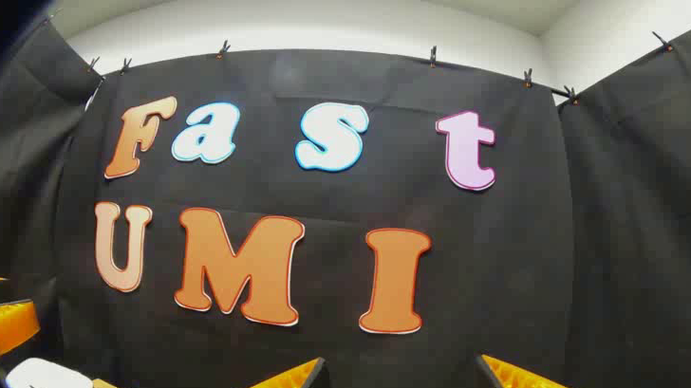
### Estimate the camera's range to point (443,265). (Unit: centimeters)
73.5 centimeters.

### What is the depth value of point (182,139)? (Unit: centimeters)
85.0 centimeters.

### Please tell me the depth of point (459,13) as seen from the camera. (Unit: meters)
1.609 meters.

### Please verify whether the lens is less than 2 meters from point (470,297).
Yes.

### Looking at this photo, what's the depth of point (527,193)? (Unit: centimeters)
81.4 centimeters.

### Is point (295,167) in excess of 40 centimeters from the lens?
Yes.

